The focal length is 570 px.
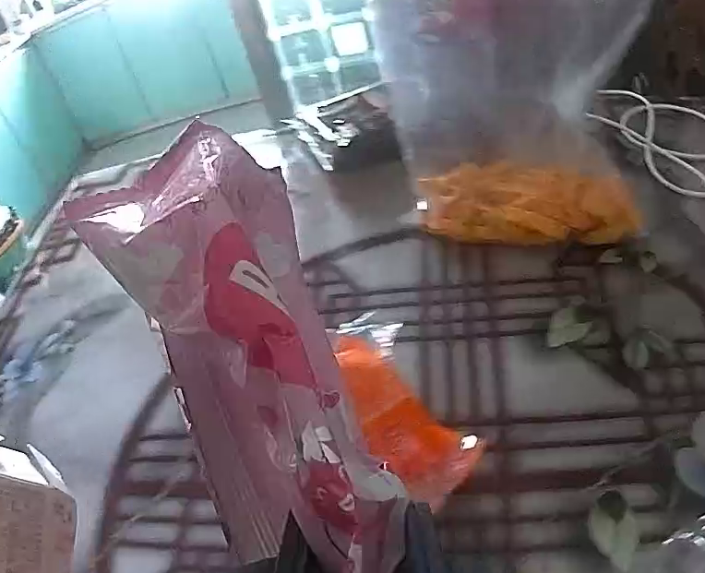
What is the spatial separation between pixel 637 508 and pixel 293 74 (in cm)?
104.2

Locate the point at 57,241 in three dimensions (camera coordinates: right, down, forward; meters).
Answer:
(-0.325, -0.061, 0.571)

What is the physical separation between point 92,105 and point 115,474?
9.069ft

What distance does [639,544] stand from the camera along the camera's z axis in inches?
9.15

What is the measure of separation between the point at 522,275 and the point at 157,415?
0.873 feet

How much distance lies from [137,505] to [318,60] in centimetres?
97.0

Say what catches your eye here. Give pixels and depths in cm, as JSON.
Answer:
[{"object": "pink wrapper", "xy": [251, 352], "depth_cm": 9.9}]

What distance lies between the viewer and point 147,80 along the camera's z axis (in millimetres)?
2520

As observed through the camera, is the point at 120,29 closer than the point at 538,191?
No

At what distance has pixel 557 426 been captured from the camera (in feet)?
0.957

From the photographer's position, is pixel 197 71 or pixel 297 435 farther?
pixel 197 71

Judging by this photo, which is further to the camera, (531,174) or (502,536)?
(531,174)

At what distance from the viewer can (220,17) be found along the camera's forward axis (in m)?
2.300

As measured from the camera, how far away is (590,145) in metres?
0.349

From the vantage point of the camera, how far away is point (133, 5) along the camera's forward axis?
2.239 metres

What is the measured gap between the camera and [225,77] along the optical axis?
8.265 ft

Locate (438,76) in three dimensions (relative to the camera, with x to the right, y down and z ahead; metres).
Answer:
(0.060, -0.153, 0.385)

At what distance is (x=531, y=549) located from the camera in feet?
0.807
